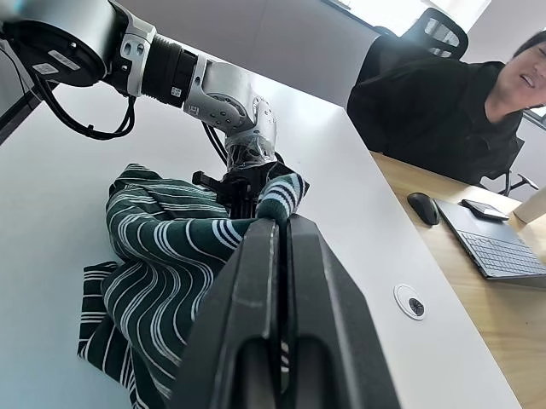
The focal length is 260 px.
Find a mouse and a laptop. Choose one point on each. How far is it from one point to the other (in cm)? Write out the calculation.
Mouse: at (423, 208), depth ≈ 69.0 cm
Laptop: at (495, 247), depth ≈ 70.5 cm
Difference in the image plane ≈ 23.2 cm
Depth difference = 70.5 − 69.0 = 1.5 cm
Straight-line distance = √(difference in the image plane² + depth difference²) = √(23.2² + 1.5²) = 23.2 cm
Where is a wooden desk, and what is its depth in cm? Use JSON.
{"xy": [485, 311], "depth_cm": 51.5}
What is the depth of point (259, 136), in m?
0.295
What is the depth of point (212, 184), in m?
0.279
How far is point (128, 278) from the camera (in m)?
0.249
